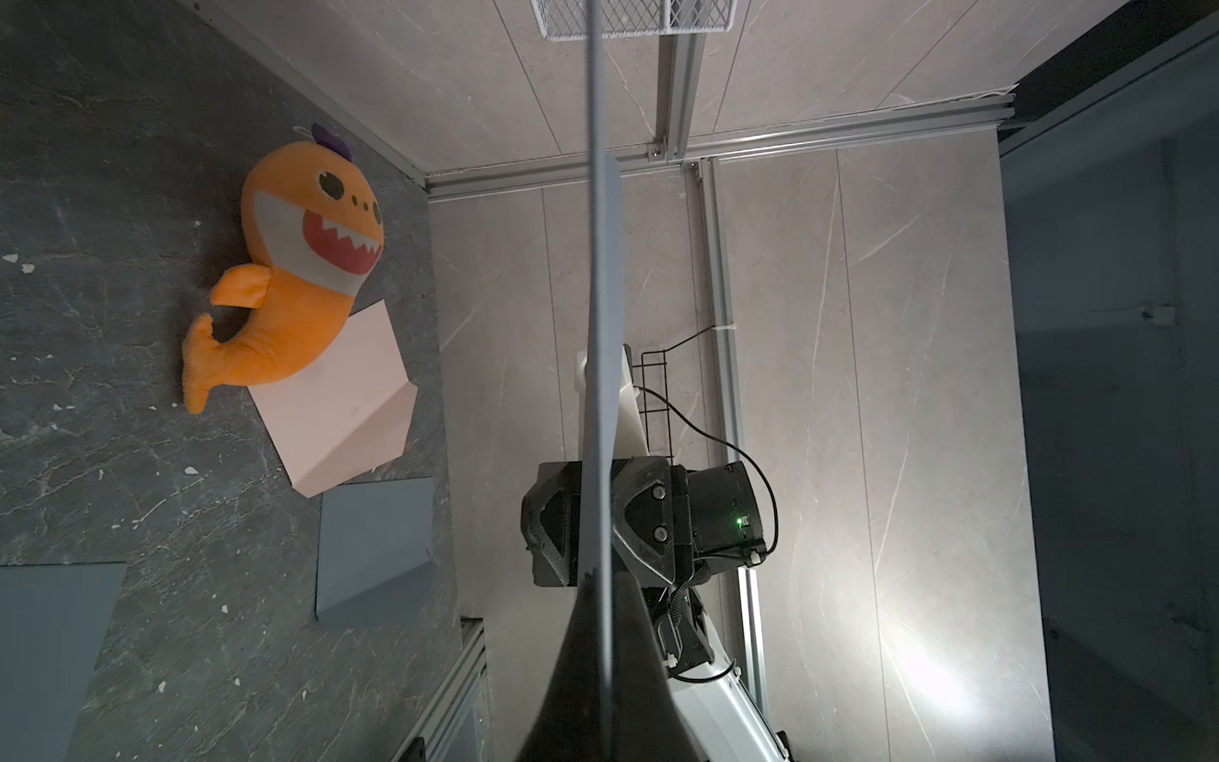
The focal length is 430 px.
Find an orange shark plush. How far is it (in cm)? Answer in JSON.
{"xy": [310, 213], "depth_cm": 34.8}
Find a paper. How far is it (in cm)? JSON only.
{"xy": [336, 411], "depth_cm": 46.2}
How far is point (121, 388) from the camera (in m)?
0.27
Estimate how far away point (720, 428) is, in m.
0.73
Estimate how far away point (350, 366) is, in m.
0.49
